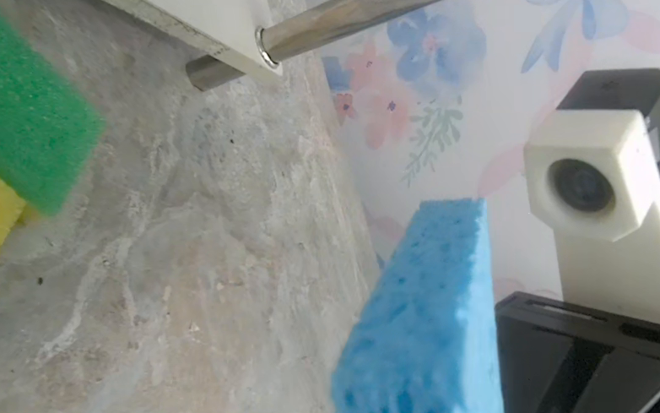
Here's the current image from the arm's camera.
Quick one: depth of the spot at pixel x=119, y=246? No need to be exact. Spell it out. three hundred sixty-nine millimetres
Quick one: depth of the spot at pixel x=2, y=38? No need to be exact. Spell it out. three hundred fourteen millimetres
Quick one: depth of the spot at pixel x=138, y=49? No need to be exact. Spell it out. four hundred thirty-seven millimetres
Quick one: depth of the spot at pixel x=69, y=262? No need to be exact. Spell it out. three hundred thirty-six millimetres
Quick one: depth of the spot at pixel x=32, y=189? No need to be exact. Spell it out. three hundred six millimetres
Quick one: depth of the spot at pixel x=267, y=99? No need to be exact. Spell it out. five hundred ninety-six millimetres
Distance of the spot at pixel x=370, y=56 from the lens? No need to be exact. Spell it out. eight hundred twenty-eight millimetres
